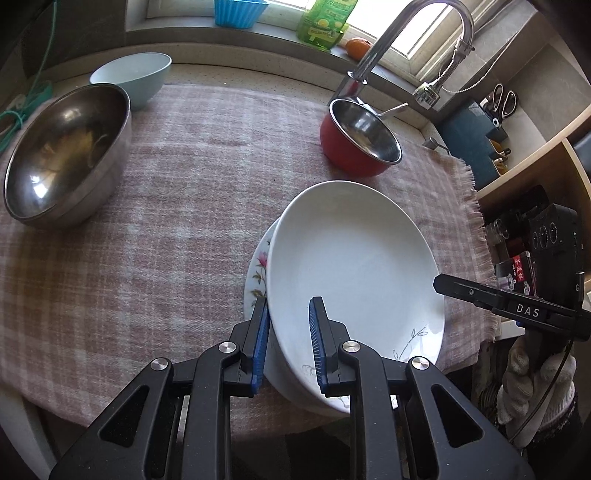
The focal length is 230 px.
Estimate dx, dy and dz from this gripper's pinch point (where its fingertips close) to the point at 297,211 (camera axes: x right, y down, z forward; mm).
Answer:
(4, -58, 21)

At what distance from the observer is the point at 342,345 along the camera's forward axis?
0.079 meters

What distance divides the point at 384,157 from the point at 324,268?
7.83 inches

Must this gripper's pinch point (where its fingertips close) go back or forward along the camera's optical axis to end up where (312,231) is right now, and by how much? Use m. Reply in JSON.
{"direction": "forward", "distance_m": 0.035}

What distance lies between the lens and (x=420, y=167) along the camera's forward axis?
1.231ft

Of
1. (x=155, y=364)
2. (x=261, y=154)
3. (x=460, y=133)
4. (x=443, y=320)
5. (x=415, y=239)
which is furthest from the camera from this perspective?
(x=460, y=133)

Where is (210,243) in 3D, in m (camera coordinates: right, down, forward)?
(-0.070, -0.002, 0.188)

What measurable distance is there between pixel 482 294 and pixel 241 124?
12.20 inches

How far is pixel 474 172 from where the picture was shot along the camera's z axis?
0.420 m

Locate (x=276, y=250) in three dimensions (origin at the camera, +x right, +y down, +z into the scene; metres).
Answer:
(-0.009, 0.002, 0.133)

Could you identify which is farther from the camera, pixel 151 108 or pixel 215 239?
pixel 151 108

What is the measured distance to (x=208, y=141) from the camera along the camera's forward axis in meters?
0.222

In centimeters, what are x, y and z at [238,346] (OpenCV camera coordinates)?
(-2.0, 3.8, 7.9)

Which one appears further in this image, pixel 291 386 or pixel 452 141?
pixel 452 141

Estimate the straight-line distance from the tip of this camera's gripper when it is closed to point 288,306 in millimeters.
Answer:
8

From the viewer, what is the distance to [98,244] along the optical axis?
0.485ft

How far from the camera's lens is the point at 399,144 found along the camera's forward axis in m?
0.263

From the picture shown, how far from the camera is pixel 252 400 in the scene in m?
0.155

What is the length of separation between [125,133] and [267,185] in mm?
147

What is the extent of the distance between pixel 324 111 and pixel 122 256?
34.4 cm

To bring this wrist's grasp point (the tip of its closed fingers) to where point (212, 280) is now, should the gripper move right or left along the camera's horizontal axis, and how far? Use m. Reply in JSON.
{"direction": "left", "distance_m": 0.065}

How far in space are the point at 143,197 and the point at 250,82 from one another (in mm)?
315

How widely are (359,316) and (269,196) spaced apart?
0.142 meters

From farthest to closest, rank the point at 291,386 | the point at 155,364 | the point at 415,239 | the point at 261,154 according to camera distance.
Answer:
the point at 261,154 > the point at 415,239 > the point at 291,386 > the point at 155,364

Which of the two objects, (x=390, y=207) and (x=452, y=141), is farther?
(x=452, y=141)

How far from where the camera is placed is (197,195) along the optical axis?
0.197 meters

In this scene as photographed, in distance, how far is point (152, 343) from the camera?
0.470 ft
